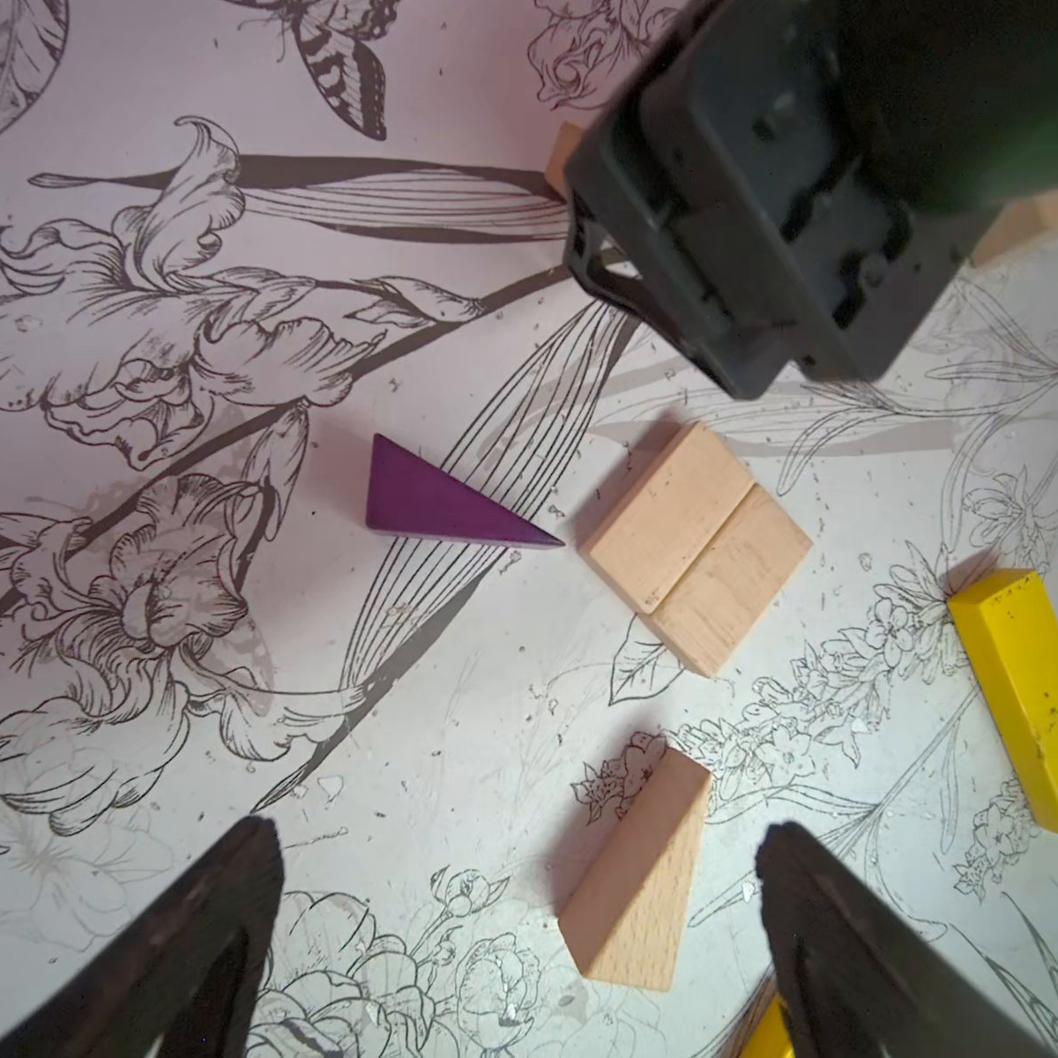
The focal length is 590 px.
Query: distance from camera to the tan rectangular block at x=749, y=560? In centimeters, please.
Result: Maybe 20.5 cm.
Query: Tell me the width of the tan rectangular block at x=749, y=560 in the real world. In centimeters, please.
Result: I'd estimate 2.9 cm.
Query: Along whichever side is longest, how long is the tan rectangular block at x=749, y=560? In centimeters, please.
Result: Maybe 6.1 cm.
